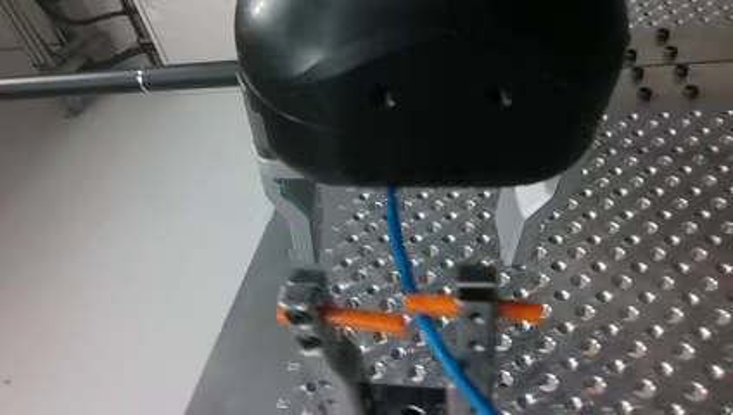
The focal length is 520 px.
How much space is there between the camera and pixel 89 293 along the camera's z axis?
137.8 centimetres

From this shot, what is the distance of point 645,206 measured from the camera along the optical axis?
31.2 cm

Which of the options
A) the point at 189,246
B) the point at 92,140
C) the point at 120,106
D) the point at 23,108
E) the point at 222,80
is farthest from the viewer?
the point at 23,108

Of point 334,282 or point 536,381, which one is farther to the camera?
point 334,282

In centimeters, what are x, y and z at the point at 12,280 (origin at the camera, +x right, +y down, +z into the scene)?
(-98.9, 17.1, 145.6)

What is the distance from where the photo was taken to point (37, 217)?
1.643 metres

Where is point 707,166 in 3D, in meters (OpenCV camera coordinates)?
(0.206, -0.032, 0.323)

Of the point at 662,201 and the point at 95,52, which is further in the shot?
the point at 95,52

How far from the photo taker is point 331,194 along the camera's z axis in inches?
14.36

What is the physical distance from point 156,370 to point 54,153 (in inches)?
43.94

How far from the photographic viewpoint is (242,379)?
0.267m

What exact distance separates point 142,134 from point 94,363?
939 mm

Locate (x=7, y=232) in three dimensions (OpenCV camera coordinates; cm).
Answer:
(-111.2, 4.1, 161.3)

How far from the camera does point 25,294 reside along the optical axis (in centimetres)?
140.8

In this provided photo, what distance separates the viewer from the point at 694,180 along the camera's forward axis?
12.48 inches

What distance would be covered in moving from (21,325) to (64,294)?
120 millimetres

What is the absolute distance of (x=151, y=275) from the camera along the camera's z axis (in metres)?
1.387

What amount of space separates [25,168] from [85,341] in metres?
0.920

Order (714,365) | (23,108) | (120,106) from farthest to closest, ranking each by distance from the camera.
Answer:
(23,108), (120,106), (714,365)

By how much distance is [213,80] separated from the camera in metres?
0.607

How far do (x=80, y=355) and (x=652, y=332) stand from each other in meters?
1.315

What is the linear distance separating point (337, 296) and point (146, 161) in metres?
1.647
